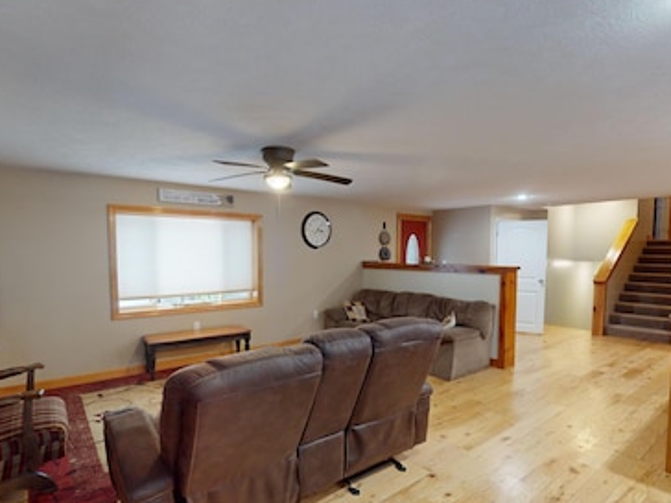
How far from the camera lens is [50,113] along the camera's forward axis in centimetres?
234

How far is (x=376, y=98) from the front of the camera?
7.37ft

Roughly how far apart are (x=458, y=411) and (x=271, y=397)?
243 centimetres

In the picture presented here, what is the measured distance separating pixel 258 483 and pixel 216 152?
8.12 feet

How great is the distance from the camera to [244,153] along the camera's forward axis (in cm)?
340

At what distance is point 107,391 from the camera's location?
392 cm

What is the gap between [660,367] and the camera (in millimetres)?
4935

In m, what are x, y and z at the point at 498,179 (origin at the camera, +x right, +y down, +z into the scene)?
(1.78, -0.77, 4.71)

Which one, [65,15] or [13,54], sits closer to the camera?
[65,15]

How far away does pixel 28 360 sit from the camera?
12.5 ft

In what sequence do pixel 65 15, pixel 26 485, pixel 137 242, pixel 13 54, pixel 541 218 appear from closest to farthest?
pixel 65 15 → pixel 13 54 → pixel 26 485 → pixel 137 242 → pixel 541 218

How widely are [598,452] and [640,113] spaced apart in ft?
7.31

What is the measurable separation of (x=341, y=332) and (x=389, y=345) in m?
0.31

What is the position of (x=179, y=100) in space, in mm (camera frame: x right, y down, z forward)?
(-855, -808, 2206)

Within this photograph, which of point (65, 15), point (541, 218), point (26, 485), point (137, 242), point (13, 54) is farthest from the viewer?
point (541, 218)

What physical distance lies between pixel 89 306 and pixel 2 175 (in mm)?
1484

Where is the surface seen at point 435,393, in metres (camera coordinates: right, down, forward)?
(0.97, 1.42, 4.02)

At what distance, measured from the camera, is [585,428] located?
3254 mm

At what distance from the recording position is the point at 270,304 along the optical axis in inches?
223

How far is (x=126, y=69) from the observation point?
6.00 feet

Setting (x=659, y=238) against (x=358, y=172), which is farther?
(x=659, y=238)

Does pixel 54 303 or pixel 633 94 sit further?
pixel 54 303

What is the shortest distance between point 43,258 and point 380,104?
3.70m
